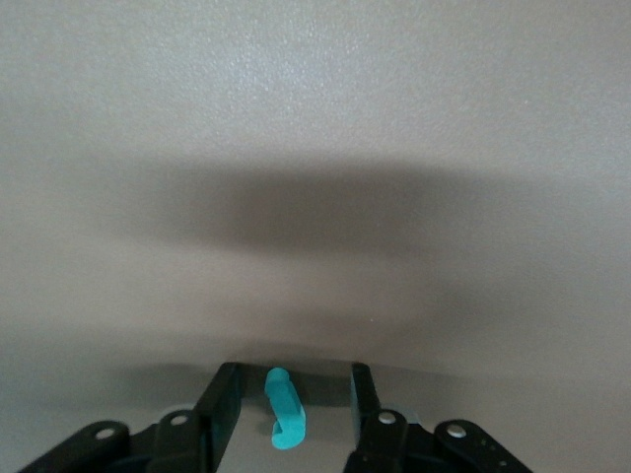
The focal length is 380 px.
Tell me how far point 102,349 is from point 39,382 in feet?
0.102

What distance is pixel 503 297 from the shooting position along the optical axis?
0.481ft

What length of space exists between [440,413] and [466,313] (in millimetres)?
46

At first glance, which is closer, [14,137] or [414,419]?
[14,137]

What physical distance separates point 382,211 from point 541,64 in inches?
2.81

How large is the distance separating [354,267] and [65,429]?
0.458ft

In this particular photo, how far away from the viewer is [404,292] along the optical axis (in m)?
0.145

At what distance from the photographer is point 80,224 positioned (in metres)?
0.137

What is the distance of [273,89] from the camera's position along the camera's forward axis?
12.7cm

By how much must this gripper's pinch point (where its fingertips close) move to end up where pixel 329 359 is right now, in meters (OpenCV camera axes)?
(0.015, -0.015, -0.011)

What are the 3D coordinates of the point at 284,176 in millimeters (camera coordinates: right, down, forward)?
(-12, -22, 134)

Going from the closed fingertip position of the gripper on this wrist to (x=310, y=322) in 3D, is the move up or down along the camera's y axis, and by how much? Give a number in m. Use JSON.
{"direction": "up", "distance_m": 0.030}

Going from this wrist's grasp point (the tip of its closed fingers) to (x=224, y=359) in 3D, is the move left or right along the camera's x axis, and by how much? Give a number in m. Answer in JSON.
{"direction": "left", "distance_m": 0.027}

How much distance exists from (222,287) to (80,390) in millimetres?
76

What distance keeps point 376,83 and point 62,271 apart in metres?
0.132

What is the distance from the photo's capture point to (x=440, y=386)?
15.7cm

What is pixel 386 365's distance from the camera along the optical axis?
15.4 cm

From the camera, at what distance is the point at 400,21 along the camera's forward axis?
0.400 feet

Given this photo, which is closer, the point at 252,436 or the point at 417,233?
the point at 417,233

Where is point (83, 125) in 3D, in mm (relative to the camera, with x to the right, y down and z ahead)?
(-80, -39, 129)

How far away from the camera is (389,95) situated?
5.02 inches

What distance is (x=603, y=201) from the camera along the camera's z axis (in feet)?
0.452

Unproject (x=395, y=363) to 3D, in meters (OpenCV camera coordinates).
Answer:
(0.031, 0.049, 0.154)

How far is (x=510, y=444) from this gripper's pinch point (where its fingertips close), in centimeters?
9.7
